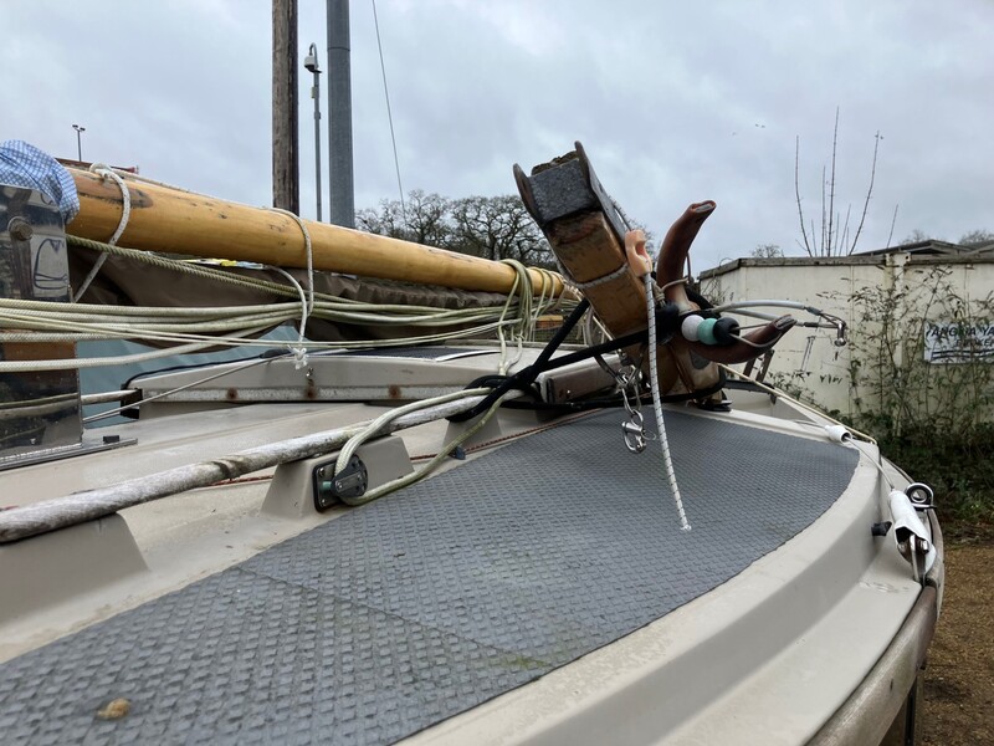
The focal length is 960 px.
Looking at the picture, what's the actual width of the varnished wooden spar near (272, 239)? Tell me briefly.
I'd estimate 0.09 meters.

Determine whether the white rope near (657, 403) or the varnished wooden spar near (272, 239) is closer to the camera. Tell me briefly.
It's the white rope.

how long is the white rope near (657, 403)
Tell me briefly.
0.33 meters end to end.

